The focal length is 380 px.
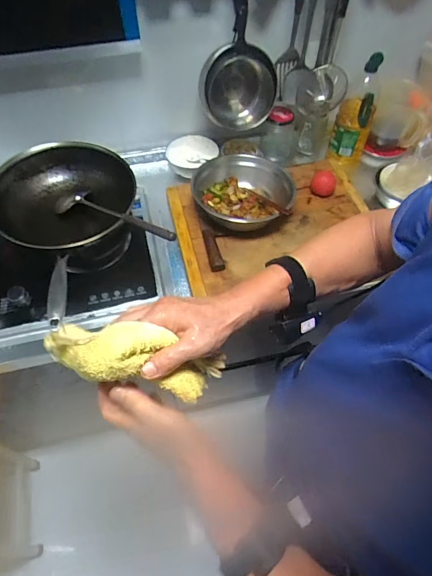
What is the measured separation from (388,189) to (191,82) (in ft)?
1.972

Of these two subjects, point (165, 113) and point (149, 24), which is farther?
point (165, 113)

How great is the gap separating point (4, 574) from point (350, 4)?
1.880 meters

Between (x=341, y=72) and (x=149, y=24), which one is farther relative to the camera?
(x=341, y=72)

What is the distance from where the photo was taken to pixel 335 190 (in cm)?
99.3

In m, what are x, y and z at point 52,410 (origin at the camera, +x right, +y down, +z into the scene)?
(-0.483, 0.362, 1.121)

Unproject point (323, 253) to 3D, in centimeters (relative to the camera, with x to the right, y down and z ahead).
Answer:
(13.4, -4.3, 47.0)

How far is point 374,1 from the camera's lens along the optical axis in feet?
2.831

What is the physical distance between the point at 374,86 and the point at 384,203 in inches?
11.68

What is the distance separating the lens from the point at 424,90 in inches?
38.45

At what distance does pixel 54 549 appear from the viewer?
1314 mm

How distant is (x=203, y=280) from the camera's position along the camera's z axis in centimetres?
85.6

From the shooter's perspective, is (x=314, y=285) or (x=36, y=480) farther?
(x=36, y=480)

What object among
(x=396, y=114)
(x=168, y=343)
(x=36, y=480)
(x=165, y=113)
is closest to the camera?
(x=168, y=343)

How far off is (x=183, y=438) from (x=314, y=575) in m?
0.171

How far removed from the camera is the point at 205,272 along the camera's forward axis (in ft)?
2.867

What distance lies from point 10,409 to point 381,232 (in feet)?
3.499

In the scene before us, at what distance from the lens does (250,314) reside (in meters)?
0.429

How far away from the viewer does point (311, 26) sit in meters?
0.884

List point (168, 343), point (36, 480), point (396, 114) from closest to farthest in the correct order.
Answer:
point (168, 343) → point (396, 114) → point (36, 480)

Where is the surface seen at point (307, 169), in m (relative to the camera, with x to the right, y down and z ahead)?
(0.250, -0.325, 1.036)

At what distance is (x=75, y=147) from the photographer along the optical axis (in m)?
0.927
